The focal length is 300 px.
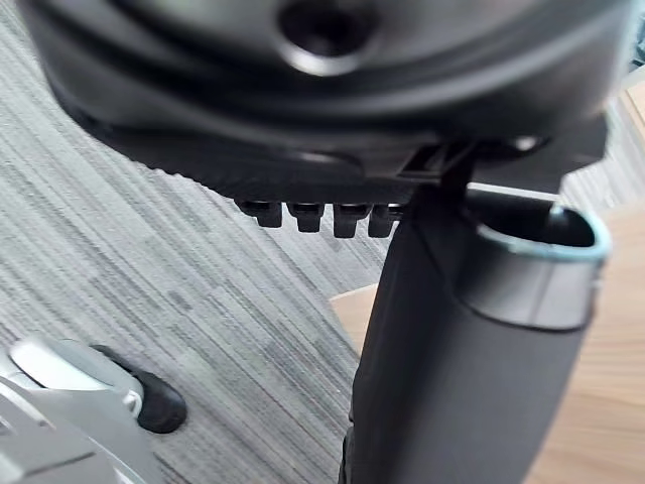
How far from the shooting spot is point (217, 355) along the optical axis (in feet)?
1.846

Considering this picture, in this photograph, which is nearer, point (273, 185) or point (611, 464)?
point (273, 185)

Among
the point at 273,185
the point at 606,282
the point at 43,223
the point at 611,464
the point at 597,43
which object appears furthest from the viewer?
the point at 43,223

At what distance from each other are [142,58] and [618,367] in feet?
1.218

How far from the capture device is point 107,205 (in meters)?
0.527

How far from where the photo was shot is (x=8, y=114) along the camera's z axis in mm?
450

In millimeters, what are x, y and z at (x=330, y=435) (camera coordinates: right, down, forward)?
(-11, 374, 630)

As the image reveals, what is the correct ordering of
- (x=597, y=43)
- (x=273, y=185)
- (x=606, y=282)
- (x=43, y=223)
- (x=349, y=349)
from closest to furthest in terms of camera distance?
(x=597, y=43)
(x=273, y=185)
(x=606, y=282)
(x=43, y=223)
(x=349, y=349)

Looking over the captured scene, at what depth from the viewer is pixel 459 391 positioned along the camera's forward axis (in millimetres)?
46

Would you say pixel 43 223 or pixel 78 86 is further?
pixel 43 223

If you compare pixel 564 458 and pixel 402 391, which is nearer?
pixel 402 391

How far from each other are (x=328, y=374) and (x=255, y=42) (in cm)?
68.0

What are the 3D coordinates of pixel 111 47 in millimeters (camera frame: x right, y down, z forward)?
(-28, -26, 37)

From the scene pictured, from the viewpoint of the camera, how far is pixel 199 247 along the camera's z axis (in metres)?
0.584

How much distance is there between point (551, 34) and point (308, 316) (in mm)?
652

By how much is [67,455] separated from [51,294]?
0.472 meters

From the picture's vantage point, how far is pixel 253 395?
1.897 feet

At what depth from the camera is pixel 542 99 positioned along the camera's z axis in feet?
0.129

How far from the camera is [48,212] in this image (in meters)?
0.486

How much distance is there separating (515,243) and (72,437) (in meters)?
0.213

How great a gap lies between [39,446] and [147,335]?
44.2 centimetres

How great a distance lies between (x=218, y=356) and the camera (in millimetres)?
563

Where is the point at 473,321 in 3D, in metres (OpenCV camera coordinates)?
(0.020, 0.009, 0.043)
